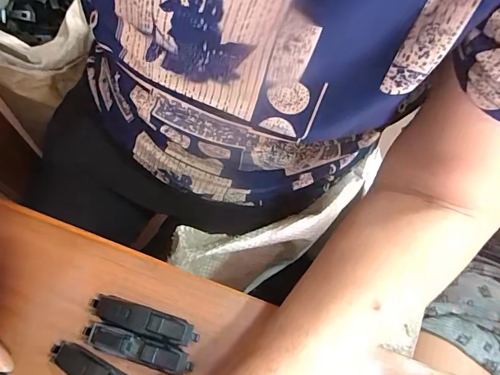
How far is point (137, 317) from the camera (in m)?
0.280
